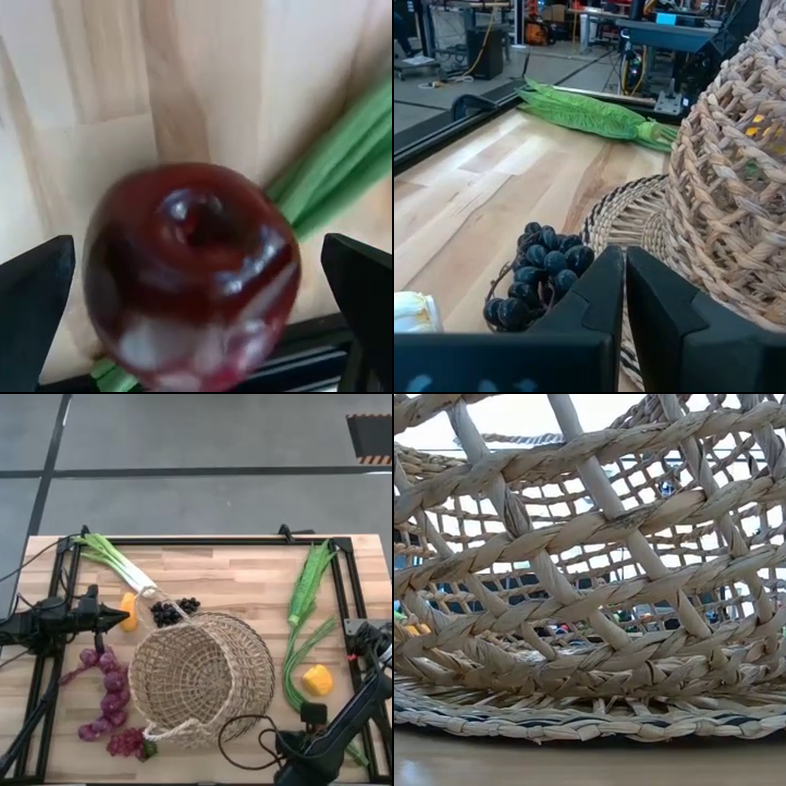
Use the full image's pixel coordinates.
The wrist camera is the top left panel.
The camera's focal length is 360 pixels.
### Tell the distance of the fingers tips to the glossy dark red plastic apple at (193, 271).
0.6 in

